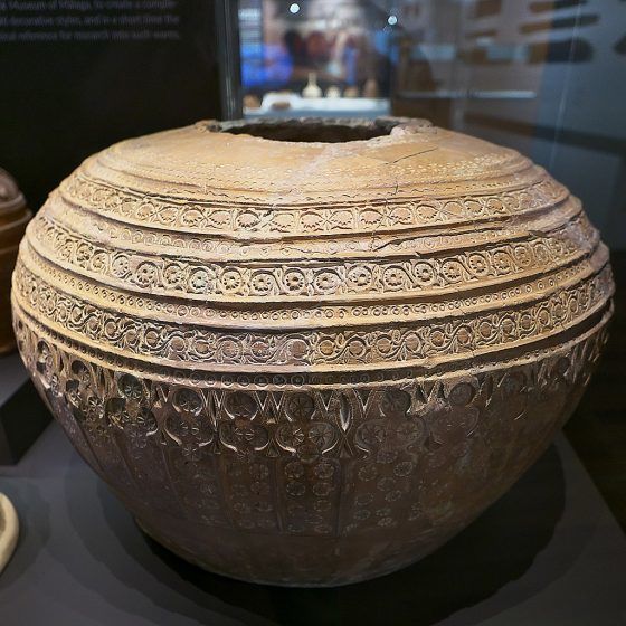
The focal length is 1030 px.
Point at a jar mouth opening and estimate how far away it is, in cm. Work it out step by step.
Position in the image: (312, 129)
Edge pixels: (209, 129), (421, 122)
Span in the image = √((421 - 209)² + (129 - 122)²) = 212 px
Real span ≈ 25.8 cm
Depth = focal length · real span / span in the image = 1030 · 25.8 / 212 = 125.3 cm
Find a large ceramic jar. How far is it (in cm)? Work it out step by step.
Position in the image: (309, 333)
Edge pixels: (18, 338), (604, 329)
Span in the image = √((604 - 18)² + (338 - 329)²) = 586 px
Real span ≈ 51.1 cm
Depth = focal length · real span / span in the image = 1030 · 51.1 / 586 = 89.8 cm
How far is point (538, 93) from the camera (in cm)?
157.4
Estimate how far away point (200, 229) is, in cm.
88.5
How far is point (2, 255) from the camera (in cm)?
142.0
